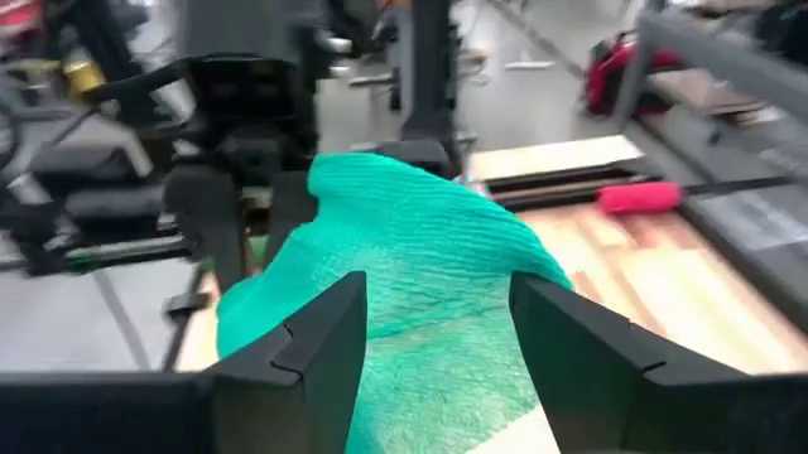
The forward distance from the fingertips along the gripper's axis to the cloth seen at 447,281 is 0.6 in.
